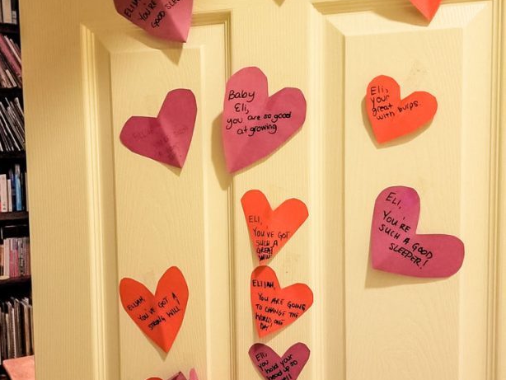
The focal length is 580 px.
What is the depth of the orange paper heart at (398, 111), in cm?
77.5
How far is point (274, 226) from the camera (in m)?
0.84
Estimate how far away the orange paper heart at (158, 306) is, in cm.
90.8
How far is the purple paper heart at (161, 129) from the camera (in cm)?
88.0
